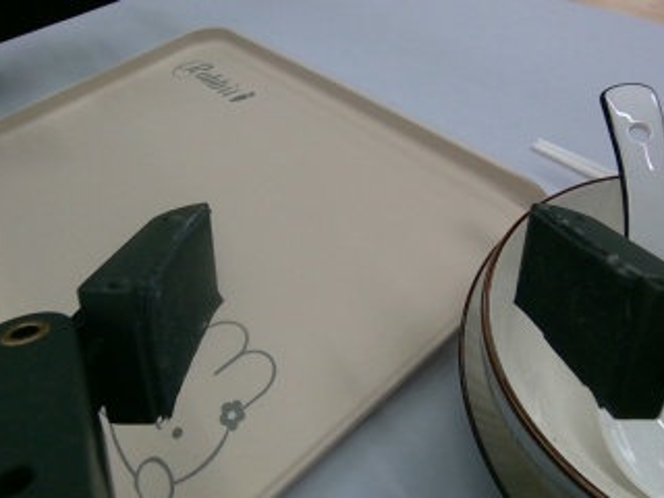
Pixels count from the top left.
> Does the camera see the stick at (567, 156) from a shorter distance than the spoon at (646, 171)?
no
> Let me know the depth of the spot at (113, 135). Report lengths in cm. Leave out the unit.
35.0
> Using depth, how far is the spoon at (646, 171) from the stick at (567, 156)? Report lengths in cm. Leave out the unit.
12.5
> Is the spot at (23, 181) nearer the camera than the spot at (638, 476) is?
no
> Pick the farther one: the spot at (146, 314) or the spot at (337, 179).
spot at (337, 179)
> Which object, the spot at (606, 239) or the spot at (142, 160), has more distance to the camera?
spot at (142, 160)
